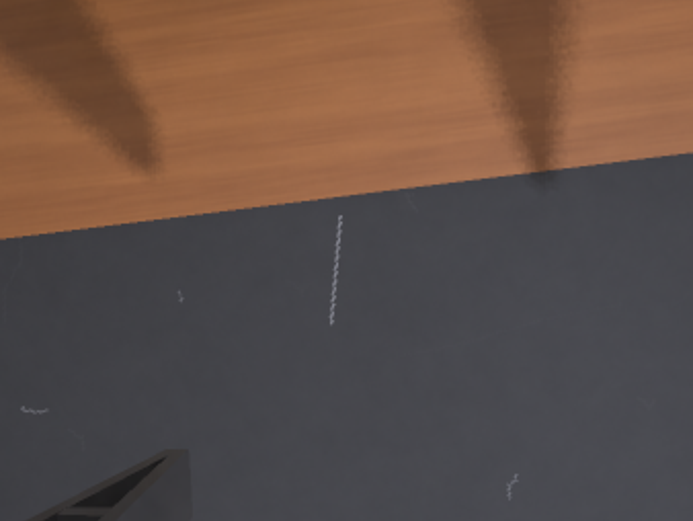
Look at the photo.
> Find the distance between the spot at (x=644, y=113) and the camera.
approx. 17.7cm
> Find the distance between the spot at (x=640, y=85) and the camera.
approx. 17.6cm
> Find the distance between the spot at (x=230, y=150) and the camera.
approx. 19.5cm
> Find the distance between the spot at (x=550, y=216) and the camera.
approx. 18.5cm
